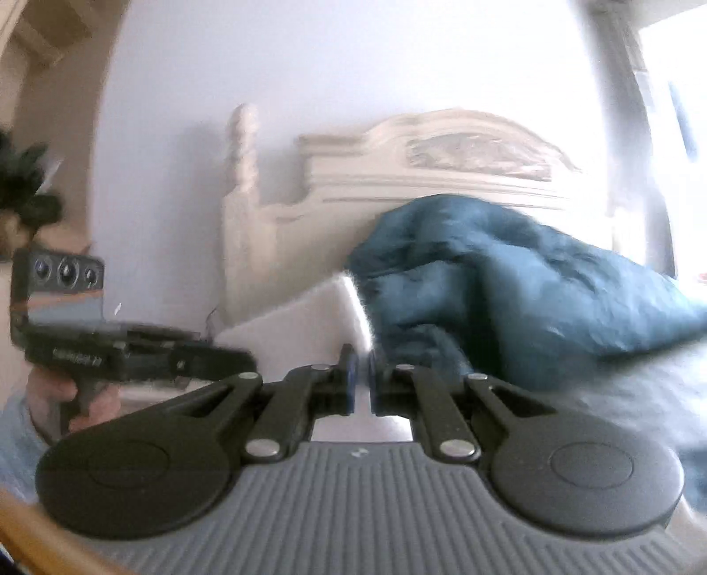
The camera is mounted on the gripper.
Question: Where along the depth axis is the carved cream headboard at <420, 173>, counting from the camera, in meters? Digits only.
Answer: 1.126

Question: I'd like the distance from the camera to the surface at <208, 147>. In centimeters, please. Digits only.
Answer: 101.9

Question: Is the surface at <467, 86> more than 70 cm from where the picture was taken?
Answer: yes

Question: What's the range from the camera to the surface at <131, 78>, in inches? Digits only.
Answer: 35.7

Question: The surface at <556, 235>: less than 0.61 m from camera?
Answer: no

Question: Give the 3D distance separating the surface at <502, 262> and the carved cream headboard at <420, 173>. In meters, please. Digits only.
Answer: 0.549

